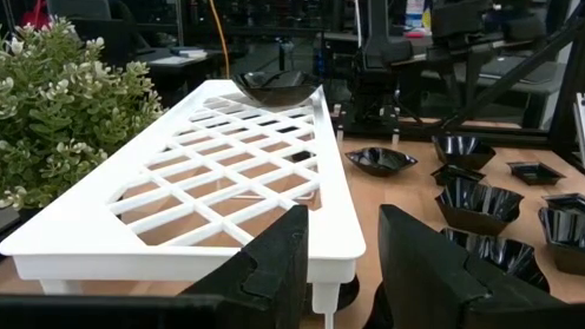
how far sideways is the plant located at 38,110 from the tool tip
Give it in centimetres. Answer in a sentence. The side-to-side move that centers the gripper on the plant located at 38,110 is 20.2 centimetres to the left.
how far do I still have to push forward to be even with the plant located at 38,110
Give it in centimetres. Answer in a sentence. In the pointing direction, the distance still to close between the jaws and the plant located at 38,110 is 16.3 centimetres.
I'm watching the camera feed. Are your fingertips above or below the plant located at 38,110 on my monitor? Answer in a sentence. The fingertips appear below the plant located at 38,110 in the photo.
